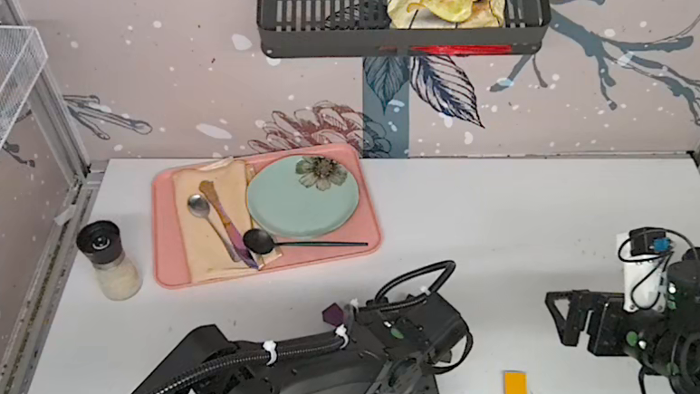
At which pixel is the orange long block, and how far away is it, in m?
(518, 389), 0.942 m
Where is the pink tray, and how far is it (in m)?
(362, 230), 1.122 m
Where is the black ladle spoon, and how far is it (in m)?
(254, 241), 1.090 m
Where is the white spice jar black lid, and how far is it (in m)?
(116, 273), 1.008 m
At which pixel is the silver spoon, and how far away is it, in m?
(197, 205), 1.145 m
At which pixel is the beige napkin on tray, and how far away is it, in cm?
(211, 260), 107.7 cm
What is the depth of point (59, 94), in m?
1.148
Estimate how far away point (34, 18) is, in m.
1.044
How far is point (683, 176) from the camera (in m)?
1.235
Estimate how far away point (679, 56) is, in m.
1.098
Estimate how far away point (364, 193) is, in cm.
117.1
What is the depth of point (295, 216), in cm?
112.4
